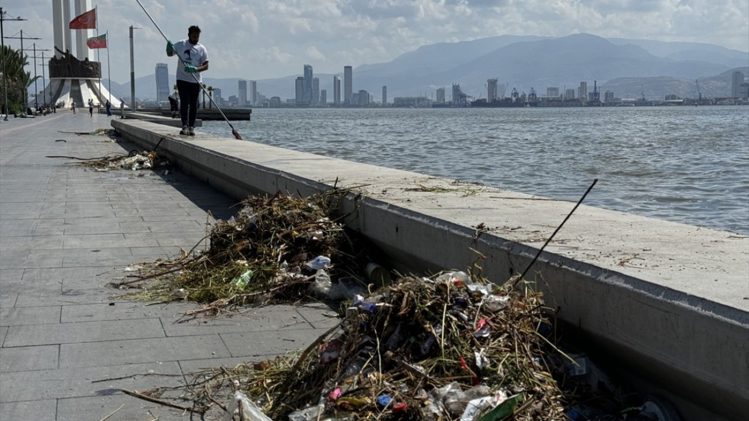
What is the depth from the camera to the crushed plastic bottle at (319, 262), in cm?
520.3
